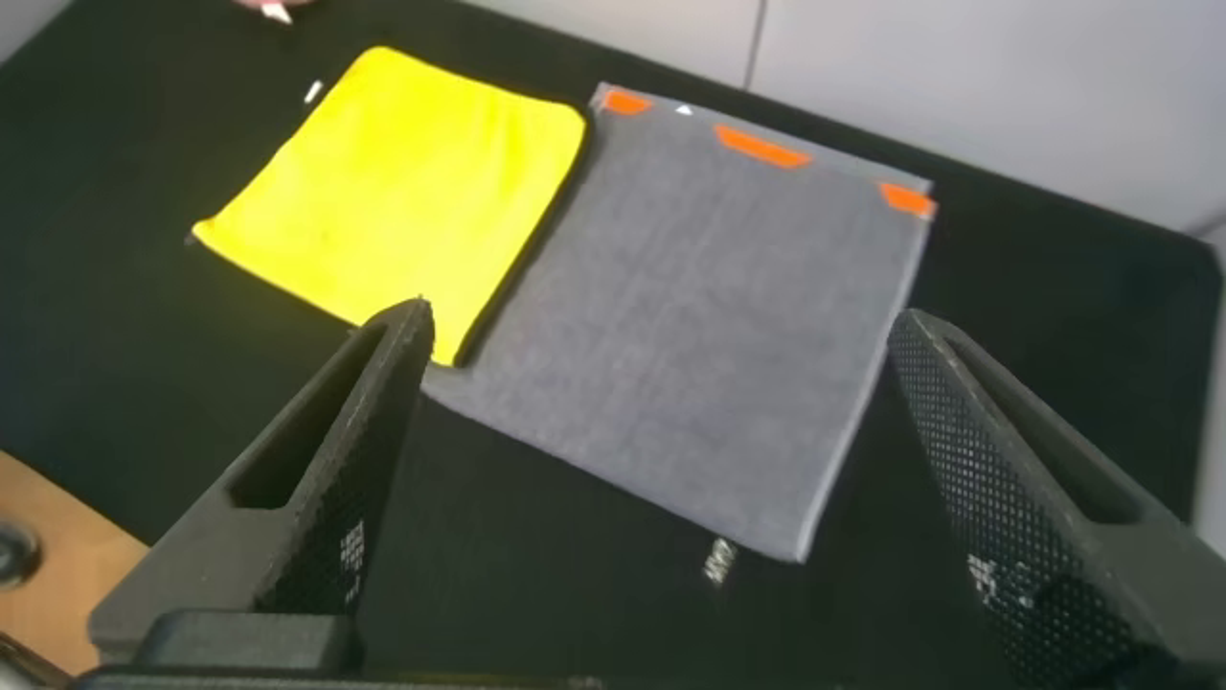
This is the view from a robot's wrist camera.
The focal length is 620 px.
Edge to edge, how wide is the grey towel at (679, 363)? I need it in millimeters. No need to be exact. 293
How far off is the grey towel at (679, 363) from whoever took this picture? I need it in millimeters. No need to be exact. 493
